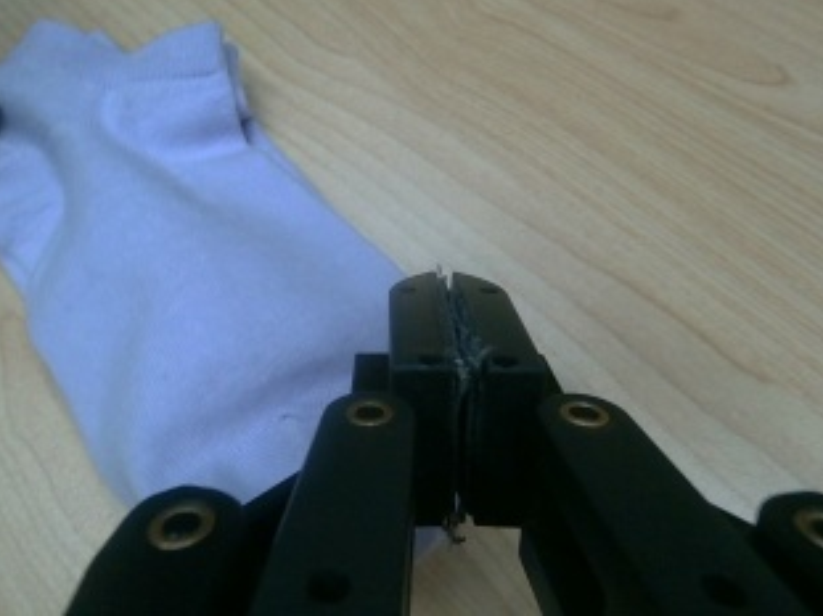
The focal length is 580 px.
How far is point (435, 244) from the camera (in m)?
0.158
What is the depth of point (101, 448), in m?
0.131
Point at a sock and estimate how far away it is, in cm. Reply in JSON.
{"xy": [202, 284], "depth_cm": 12.9}
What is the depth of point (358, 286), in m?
0.138
